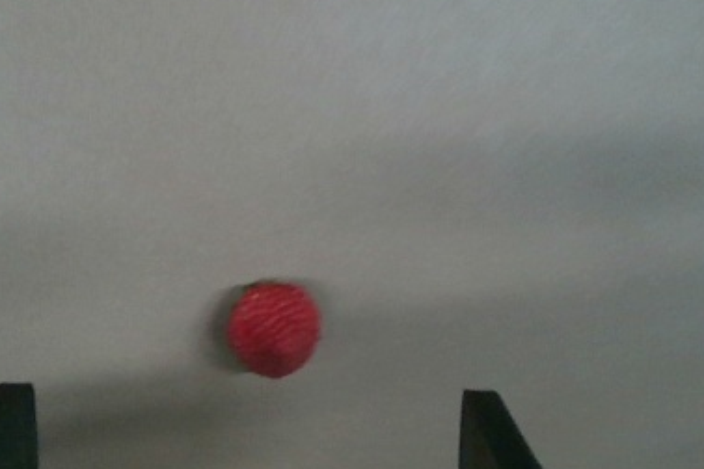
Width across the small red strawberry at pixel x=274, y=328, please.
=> 3.0 centimetres
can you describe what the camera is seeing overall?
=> a small, round red object that looks like a strawberry or raspberry sits on a plain greyish surface with soft shadows across it. two dark gripper fingers poke in at the bottom edge of the photo. the image is a bit dim and blurry, and nothing else is on the surface.
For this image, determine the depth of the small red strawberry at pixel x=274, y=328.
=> 23.6 centimetres
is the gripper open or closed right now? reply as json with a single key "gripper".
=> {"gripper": "open"}
